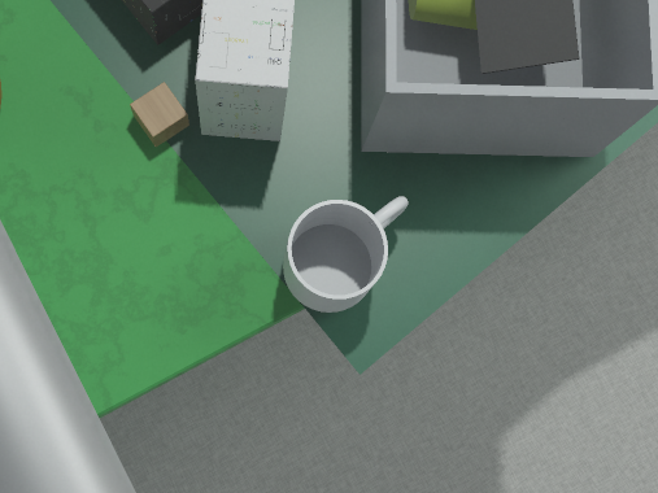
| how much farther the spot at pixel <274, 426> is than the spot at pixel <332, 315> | 585 mm |
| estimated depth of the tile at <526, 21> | 916 mm |
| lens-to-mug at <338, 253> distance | 965 mm |
